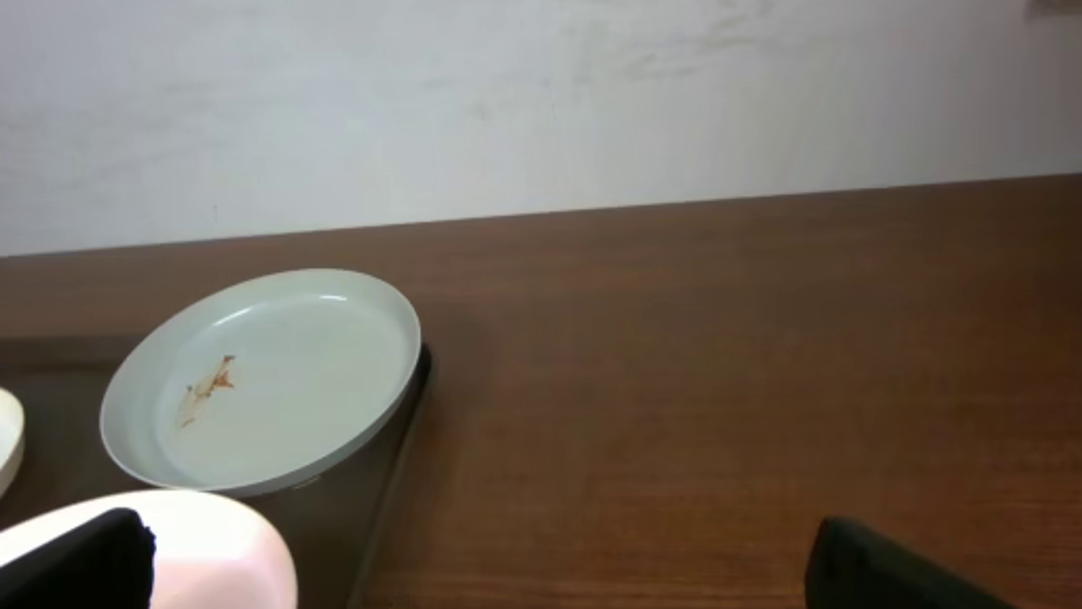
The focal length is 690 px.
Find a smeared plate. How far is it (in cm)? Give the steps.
Location: (258, 385)
Opposite edges: (105, 438), (419, 333)
Span in the image = sqrt((419 - 105)^2 + (438 - 333)^2) = 331 px
Actual span: about 18.5 cm
Distance from the camera = focal length * actual span / span in the image = 690 * 18.5 / 331 = 38.6 cm
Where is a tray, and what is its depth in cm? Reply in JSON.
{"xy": [324, 512], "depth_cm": 33.4}
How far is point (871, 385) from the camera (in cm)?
36.3
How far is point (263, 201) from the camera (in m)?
0.649
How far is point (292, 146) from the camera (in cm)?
61.9
